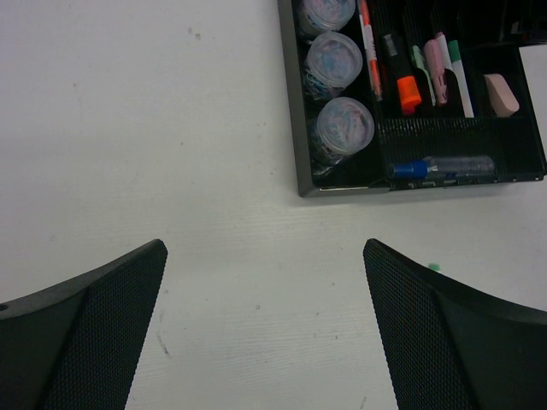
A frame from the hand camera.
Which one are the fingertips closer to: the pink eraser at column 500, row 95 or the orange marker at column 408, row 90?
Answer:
Looks like the orange marker.
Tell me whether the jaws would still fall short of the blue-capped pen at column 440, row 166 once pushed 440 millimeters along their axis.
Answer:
no
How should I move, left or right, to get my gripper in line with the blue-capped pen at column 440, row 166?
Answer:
My answer: right.
